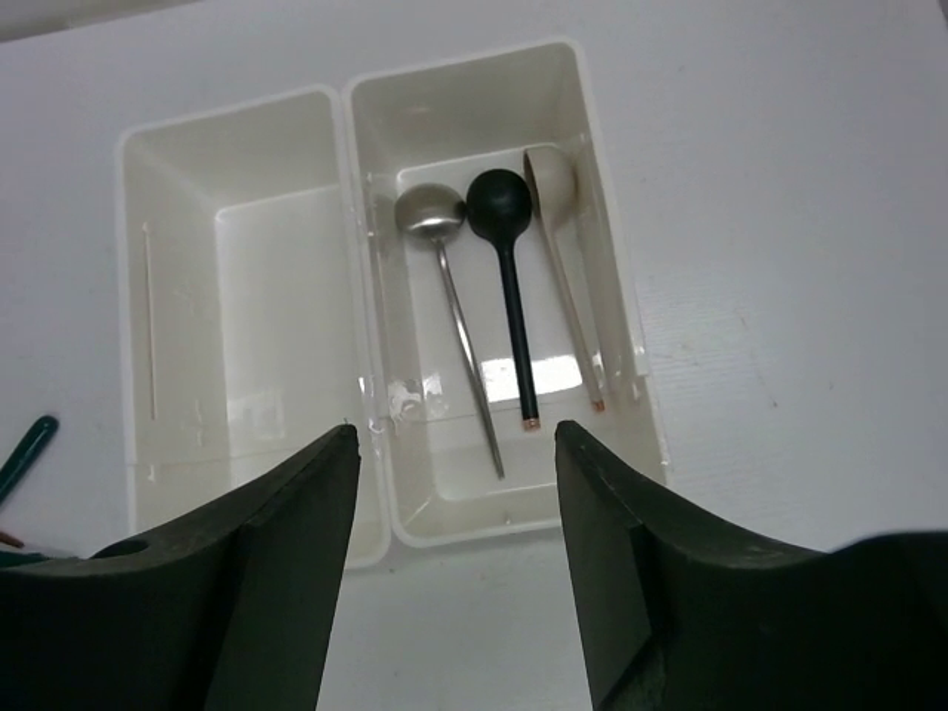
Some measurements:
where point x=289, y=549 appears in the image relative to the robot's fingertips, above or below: below
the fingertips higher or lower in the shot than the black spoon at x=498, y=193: lower
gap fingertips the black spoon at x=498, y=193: 27 centimeters
